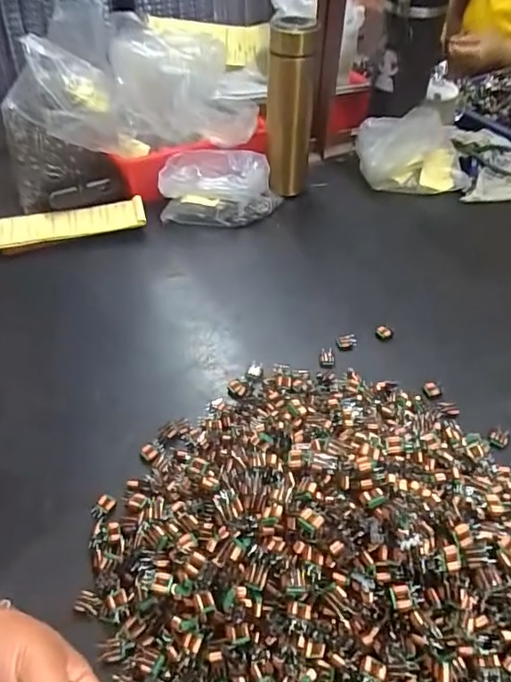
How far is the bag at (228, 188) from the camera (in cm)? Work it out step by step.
Edges: (160, 194), (281, 197)
Real span ~ 17.3 cm
Span in pixels = sqrt((281 - 160)**2 + (197 - 194)**2) = 121 px
Focal length ~ 500 px
Depth = focal length * real span / span in pixels = 500 * 17.3 / 121 = 71.5 cm
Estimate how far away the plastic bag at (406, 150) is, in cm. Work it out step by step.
Edges: (355, 150), (455, 150)
Real span ~ 15.8 cm
Span in pixels = 455 - 355 = 100 px
Depth = focal length * real span / span in pixels = 500 * 15.8 / 100 = 79.0 cm
